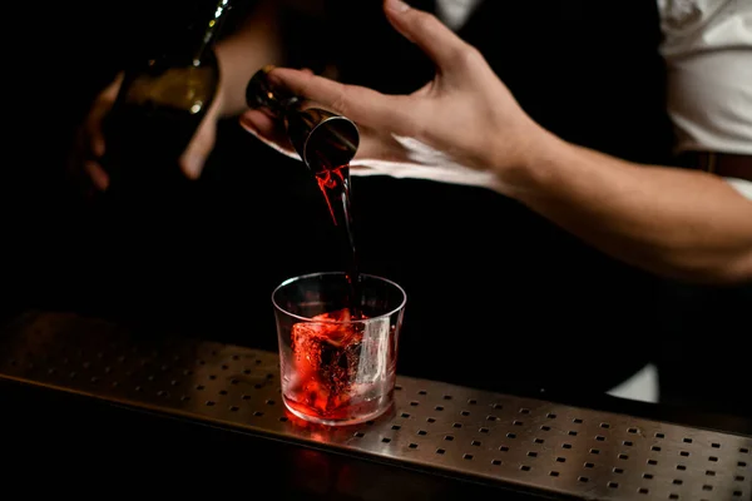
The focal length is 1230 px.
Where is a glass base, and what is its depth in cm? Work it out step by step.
Pixel: (337, 421)
Endpoints: (285, 406), (387, 410)
Span in pixels = √((387 - 285)² + (410 - 406)²) = 102 px
Physical span ≈ 6.5 cm
Distance = focal length · physical span / span in pixels = 1230 · 6.5 / 102 = 78.4 cm
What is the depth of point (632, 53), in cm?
96.3
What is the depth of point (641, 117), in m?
0.998
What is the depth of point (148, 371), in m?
0.831
